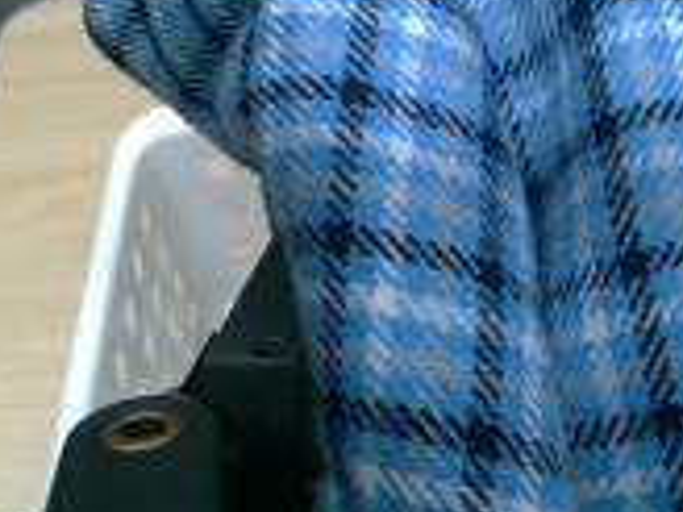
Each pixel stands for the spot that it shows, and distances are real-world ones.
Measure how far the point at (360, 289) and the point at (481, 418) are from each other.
1.2 centimetres

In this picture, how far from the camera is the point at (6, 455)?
26.7 centimetres

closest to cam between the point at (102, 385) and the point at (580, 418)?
the point at (580, 418)

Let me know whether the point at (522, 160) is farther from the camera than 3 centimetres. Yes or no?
yes

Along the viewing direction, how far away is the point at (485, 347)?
6.1 centimetres

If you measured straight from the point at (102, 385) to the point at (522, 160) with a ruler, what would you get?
14.7 centimetres

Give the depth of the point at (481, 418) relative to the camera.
6.1 centimetres

